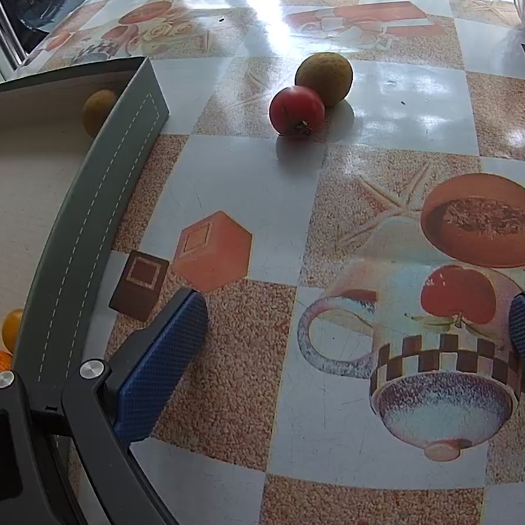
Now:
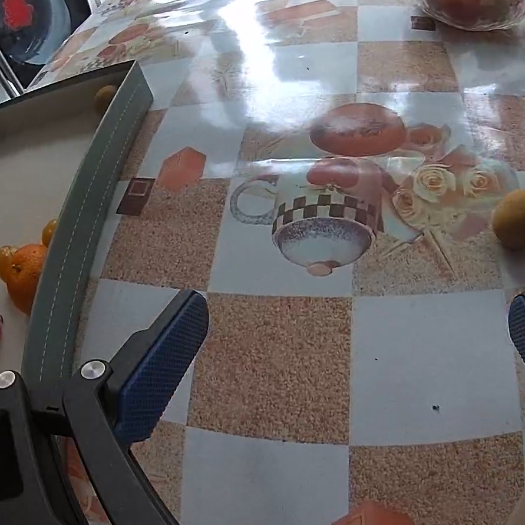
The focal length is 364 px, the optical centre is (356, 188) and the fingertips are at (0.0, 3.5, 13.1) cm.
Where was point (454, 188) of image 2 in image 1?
out of view
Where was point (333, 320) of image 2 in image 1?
[458, 517]
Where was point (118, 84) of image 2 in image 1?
[119, 90]
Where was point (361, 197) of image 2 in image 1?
[500, 340]
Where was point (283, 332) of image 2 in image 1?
out of view
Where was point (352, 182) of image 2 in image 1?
[488, 315]
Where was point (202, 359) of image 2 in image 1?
out of view
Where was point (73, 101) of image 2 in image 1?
[62, 103]
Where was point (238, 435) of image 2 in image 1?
out of view
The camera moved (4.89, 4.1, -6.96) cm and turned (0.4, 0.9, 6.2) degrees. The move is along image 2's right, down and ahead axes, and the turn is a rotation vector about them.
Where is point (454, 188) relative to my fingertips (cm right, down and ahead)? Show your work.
Match in image 1: out of view, so can't triangulate
Estimated depth ≈ 17.6 cm
Right of the camera = (x - centre x) × depth / focal length = (454 - 356) × 17.6 / 364 = 4.7 cm
Down from the camera = (y - centre y) × depth / focal length = (188 - 188) × 17.6 / 364 = 0.0 cm
Offset = (right, down, depth) - fingertips = (4.7, 0.0, 17.6) - (0.0, 3.5, 13.1) = (4.7, -3.5, 4.5) cm
Between the fingers? no
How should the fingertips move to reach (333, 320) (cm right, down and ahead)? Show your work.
Match in image 1: (458, 517)
Lens distortion: too large to triangulate
Estimated depth ≈ 14.1 cm
Right of the camera ≈ -0.9 cm
Down from the camera ≈ 5.4 cm
Offset = (right, down, depth) - fingertips = (-0.9, 5.4, 14.1) - (0.0, 3.5, 13.1) = (-0.9, 1.9, 1.0) cm
Between the fingers? no
